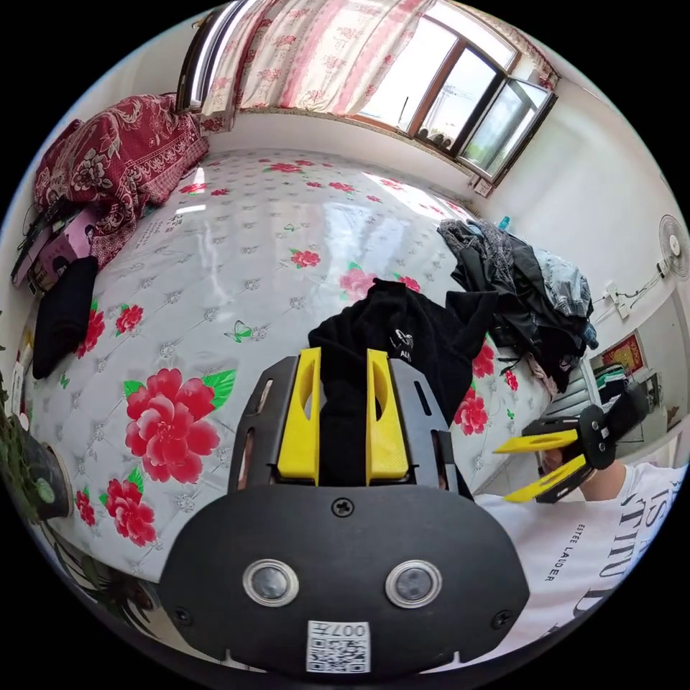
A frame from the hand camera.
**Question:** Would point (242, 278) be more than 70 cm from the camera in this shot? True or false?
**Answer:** false

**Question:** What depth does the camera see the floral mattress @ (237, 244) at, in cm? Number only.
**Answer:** 48.1

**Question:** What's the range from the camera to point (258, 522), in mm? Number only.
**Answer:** 40

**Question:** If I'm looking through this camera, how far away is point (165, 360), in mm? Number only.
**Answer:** 294

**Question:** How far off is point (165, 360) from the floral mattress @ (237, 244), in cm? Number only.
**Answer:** 37.4

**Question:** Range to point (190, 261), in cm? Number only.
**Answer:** 41.1

